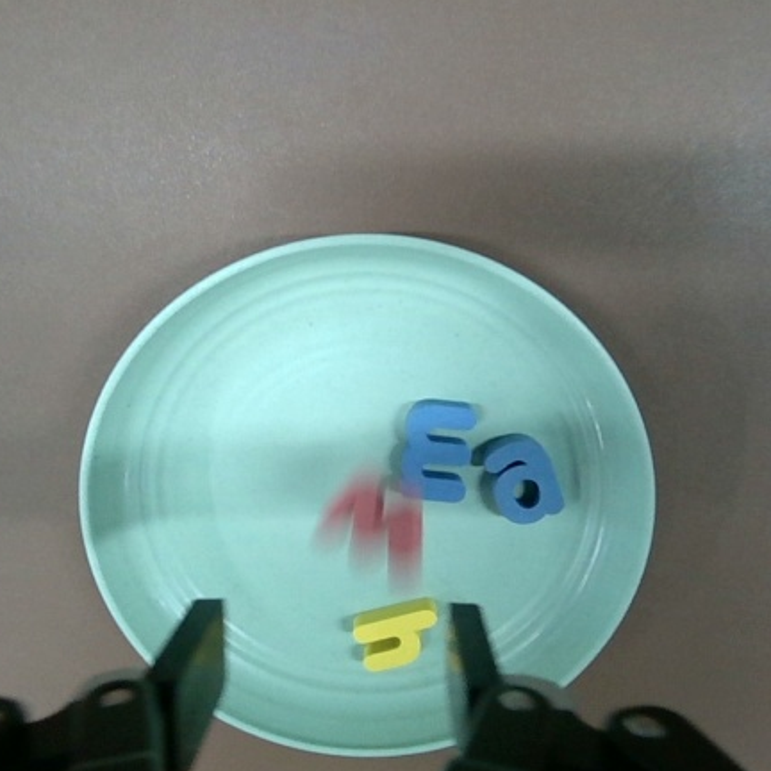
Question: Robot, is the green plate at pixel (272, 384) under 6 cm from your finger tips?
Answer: No.

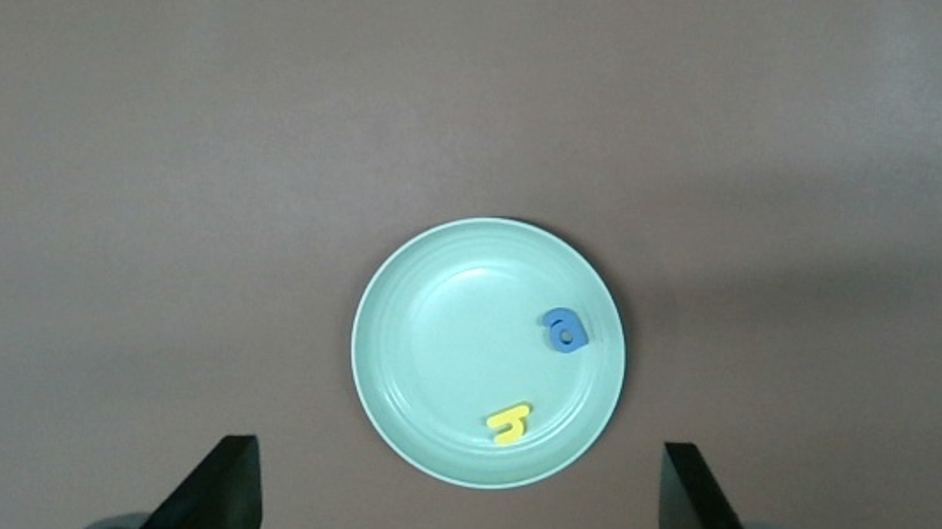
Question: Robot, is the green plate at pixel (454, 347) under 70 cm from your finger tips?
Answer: Yes.

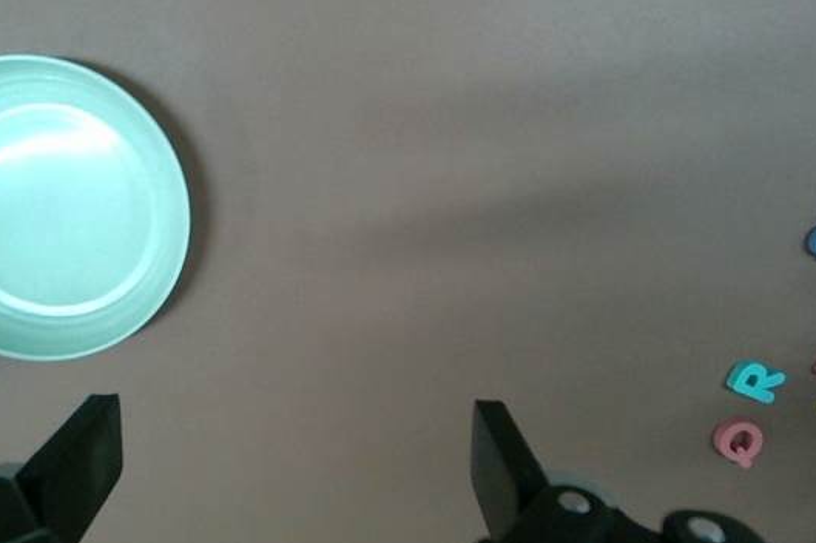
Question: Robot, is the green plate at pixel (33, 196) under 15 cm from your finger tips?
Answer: No.

